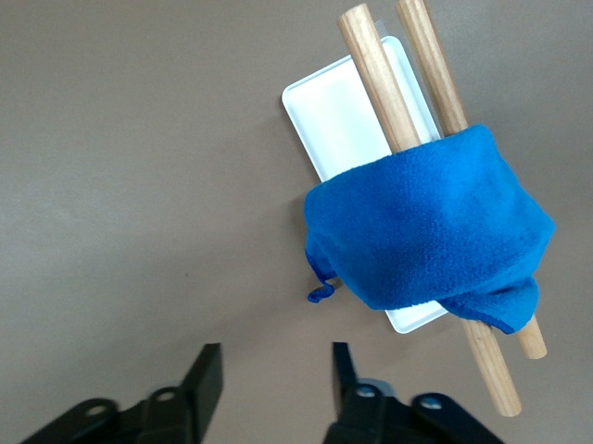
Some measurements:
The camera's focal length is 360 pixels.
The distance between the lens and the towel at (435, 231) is 0.170 metres.
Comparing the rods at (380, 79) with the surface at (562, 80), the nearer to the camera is the rods at (380, 79).
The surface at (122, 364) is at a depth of 0.321 metres.
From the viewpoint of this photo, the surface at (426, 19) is 0.188 metres away.
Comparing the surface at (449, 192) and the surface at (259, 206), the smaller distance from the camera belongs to the surface at (449, 192).
